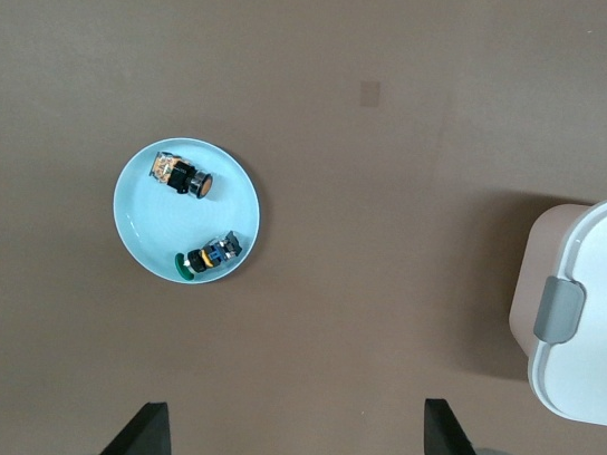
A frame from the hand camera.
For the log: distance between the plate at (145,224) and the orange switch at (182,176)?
94 mm
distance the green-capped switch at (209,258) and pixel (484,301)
363 mm
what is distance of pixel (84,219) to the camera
580 mm
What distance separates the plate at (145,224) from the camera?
572 mm
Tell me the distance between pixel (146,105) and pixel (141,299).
254 mm
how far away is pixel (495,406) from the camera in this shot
585 mm
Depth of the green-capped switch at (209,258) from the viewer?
538 mm
